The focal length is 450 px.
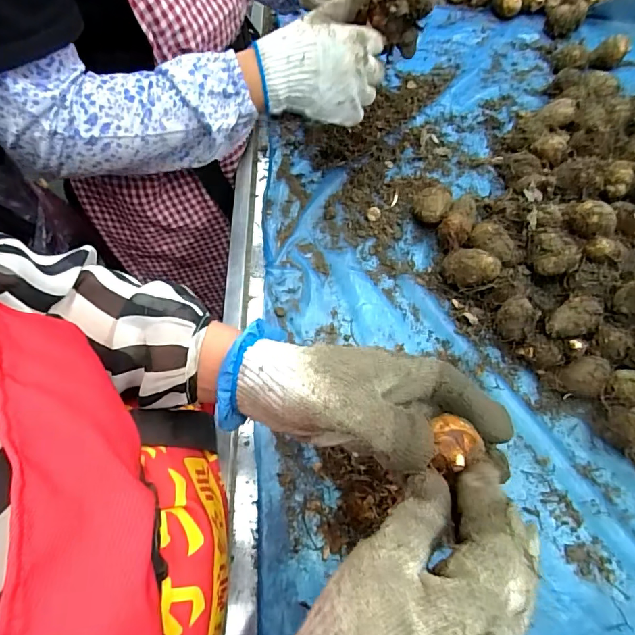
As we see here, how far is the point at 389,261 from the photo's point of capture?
0.54 m

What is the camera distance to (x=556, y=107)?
61.3 centimetres

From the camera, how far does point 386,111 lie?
65.2cm

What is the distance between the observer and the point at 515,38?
74.1 cm

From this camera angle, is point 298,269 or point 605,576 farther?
point 298,269

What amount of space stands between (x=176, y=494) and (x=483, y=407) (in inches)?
8.08

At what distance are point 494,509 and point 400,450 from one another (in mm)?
54

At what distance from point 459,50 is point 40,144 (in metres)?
0.65

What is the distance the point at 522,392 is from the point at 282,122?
0.48 m

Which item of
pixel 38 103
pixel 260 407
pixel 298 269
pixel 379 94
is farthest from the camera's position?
pixel 379 94

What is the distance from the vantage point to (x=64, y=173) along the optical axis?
431mm

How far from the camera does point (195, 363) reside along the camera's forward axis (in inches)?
11.72

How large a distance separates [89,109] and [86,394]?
293 millimetres

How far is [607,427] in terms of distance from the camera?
17.24 inches

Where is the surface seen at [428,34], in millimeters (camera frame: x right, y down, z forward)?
(185, -472, 755)

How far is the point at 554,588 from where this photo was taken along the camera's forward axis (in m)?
0.39

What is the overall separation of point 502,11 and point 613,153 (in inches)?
14.99

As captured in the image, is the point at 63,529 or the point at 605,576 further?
the point at 605,576

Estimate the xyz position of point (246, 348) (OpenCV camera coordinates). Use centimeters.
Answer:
(-4.6, 2.0, 29.3)

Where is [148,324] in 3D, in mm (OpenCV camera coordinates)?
(-110, 5, 296)

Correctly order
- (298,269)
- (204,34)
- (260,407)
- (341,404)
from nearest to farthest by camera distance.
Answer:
(341,404)
(260,407)
(204,34)
(298,269)

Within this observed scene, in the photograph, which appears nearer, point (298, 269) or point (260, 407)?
point (260, 407)

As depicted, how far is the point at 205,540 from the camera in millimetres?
303
